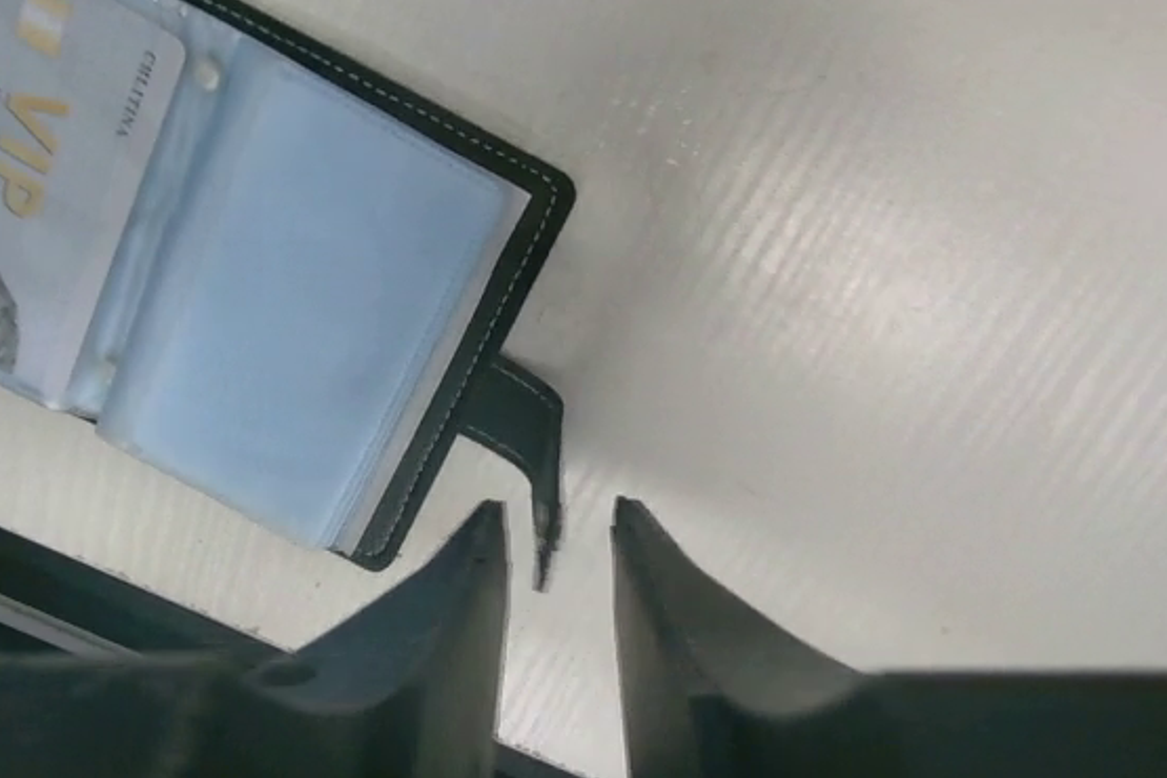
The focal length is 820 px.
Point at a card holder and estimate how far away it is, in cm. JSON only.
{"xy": [329, 244], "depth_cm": 16.8}
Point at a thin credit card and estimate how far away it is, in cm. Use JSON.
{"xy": [34, 87], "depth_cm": 16.3}
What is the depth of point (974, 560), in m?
0.193
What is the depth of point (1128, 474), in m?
0.183
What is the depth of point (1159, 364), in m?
0.175
